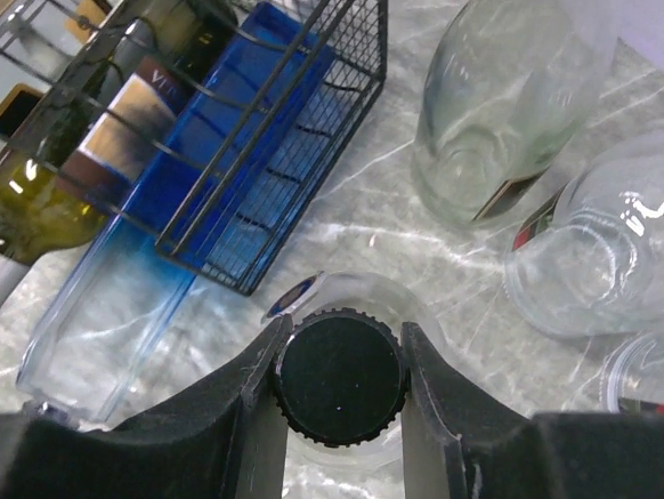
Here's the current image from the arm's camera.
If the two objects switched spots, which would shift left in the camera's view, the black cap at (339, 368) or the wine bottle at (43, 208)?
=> the black cap
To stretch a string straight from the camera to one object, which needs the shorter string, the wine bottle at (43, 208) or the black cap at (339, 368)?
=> the black cap
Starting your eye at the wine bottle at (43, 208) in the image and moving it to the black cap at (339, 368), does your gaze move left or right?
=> right
